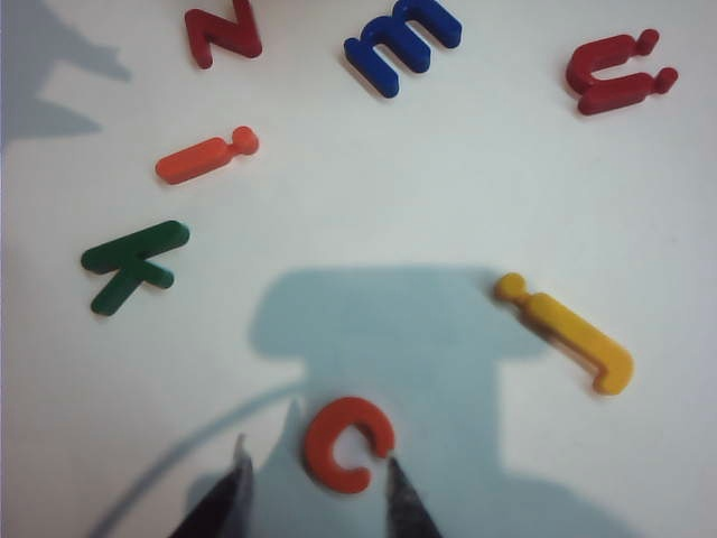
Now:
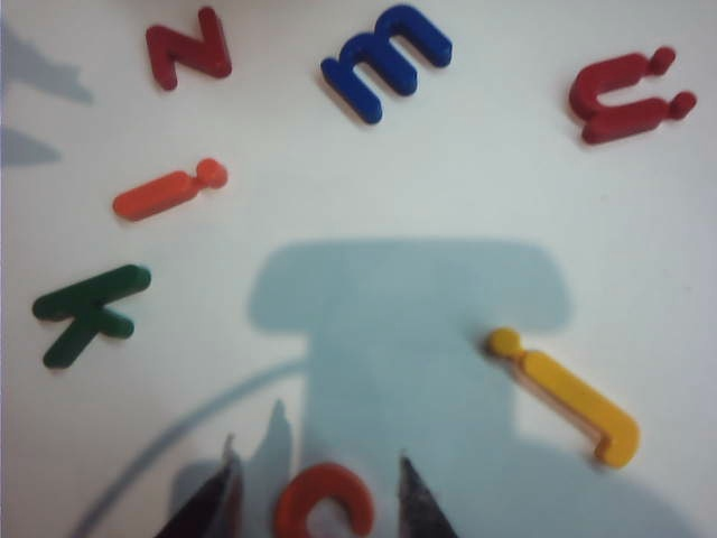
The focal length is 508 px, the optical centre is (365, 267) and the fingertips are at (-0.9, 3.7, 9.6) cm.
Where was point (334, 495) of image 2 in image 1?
[356, 423]
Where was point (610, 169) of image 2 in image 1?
[603, 137]
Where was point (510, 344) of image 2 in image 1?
[516, 289]
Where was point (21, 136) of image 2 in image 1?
[65, 110]
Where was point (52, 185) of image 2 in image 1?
[95, 152]
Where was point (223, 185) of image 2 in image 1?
[254, 152]
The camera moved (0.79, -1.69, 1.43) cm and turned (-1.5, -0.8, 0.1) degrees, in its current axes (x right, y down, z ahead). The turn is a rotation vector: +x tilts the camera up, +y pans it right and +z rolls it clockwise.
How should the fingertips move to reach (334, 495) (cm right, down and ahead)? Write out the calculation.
In image 1: (356, 423)
Lens distortion: small
Corrected for the turn = (356, 423) rotated by (1.5, 0.8, -0.1) degrees = (363, 409)
Parallax in y = 409 - 495 = -86 px
Pixels from centre = 409 - 267 = 142 px
Depth = (focal length * move down - pixels from centre * move ahead) / parallax = (508 * (-1.69) - 142 * 1.43) / (-86) = (-858.52 - 203.06) / (-86) = -1061.58 / (-86) = 12.3 cm
Right of the camera = (x - centre x) * depth / focal length = (334 - 365) * 12.3 / 508 = -0.8 cm
Down from the camera = (y - centre y) * depth / focal length = (495 - 267) * 12.3 / 508 = 5.5 cm
From the fingertips = (right, down, depth) - fingertips = (-0.8, 5.5, 12.3) - (-0.9, 3.7, 9.6) = (0.1, 1.8, 2.7) cm
Between the fingers? no
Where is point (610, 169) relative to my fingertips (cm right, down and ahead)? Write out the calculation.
In image 1: (603, 137)
Lens distortion: small
Corrected for the turn = (603, 137) rotated by (1.5, 0.8, -0.1) degrees = (613, 121)
Parallax in y = 121 - 169 = -48 px
Pixels from centre = 121 - 267 = -146 px
Depth = (focal length * move down - pixels from centre * move ahead) / parallax = (508 * (-1.69) - (-146) * 1.43) / (-48) = (-858.52 - (-208.78)) / (-48) = -649.74 / (-48) = 13.5 cm
Right of the camera = (x - centre x) * depth / focal length = (610 - 365) * 13.5 / 508 = 6.5 cm
Down from the camera = (y - centre y) * depth / focal length = (169 - 267) * 13.5 / 508 = -2.6 cm
From the fingertips = (right, down, depth) - fingertips = (6.5, -2.6, 13.5) - (-0.9, 3.7, 9.6) = (7.4, -6.3, 3.9) cm
Between the fingers? no
